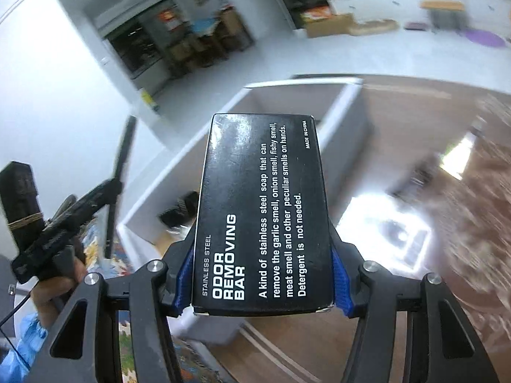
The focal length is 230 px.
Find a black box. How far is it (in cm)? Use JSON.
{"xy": [262, 252], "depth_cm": 8.6}
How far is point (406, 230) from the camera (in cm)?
24.4
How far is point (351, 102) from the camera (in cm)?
34.3
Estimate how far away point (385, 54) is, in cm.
168.7
